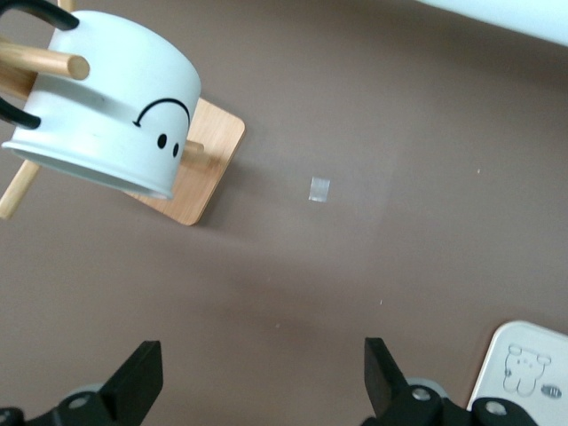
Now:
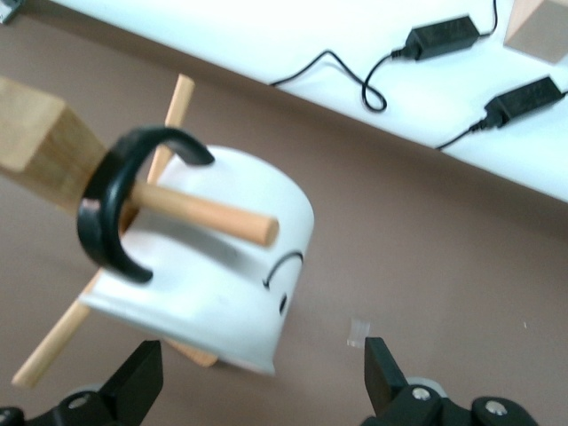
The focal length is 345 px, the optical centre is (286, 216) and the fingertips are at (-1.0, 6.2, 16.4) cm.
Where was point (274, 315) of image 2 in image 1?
[152, 148]
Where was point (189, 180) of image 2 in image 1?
[62, 42]
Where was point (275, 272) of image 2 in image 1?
[145, 114]
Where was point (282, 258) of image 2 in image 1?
[152, 103]
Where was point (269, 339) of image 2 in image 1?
[151, 166]
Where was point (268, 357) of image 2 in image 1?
[159, 183]
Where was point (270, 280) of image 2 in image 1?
[140, 120]
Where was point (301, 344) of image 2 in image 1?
[268, 203]
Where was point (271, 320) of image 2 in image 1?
[148, 151]
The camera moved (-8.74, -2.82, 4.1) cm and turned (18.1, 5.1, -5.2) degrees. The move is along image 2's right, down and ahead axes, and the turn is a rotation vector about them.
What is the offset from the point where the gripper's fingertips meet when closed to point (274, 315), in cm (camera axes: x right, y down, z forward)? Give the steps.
Same point in image 1: (152, 148)
Lens distortion: small
With the camera's turn undone = (152, 148) rotated by (-18.1, -5.1, 5.2) degrees = (120, 244)
Disparity in x = 120 − 274 = -154 px
Pixels from centre = 120 − 286 = -166 px
Depth = (focal length × move right − pixels from centre × move ahead) / disparity = (345 × (-8.74) − (-166) × 4.1) / (-154) = (-3015.3 − (-680.6)) / (-154) = -2334.7 / (-154) = 15.2 cm
Right of the camera = (x − centre x) × depth / focal length = (274 − 286) × 15.2 / 345 = -0.5 cm
Down from the camera = (y − centre y) × depth / focal length = (315 − 216) × 15.2 / 345 = 4.4 cm
Offset = (right, down, depth) − fingertips = (-0.5, 4.4, 15.2) − (-1.0, 6.2, 16.4) = (0.5, -1.8, -1.2) cm
Between the fingers? no
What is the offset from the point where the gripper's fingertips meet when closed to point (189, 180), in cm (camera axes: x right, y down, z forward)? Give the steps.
Same point in image 1: (62, 42)
Lens distortion: small
With the camera's turn undone = (62, 42) rotated by (-18.1, -5.1, 5.2) degrees = (55, 138)
Disparity in x = 55 − 189 = -134 px
Pixels from centre = 55 − 286 = -231 px
Depth = (focal length × move right − pixels from centre × move ahead) / disparity = (345 × (-8.74) − (-231) × 4.1) / (-134) = (-3015.3 − (-947.1)) / (-134) = -2068.2 / (-134) = 15.4 cm
Right of the camera = (x − centre x) × depth / focal length = (189 − 286) × 15.4 / 345 = -4.3 cm
Down from the camera = (y − centre y) × depth / focal length = (180 − 216) × 15.4 / 345 = -1.6 cm
Offset = (right, down, depth) − fingertips = (-4.3, -1.6, 15.4) − (-1.0, 6.2, 16.4) = (-3.3, -7.8, -1.0) cm
Between the fingers? no
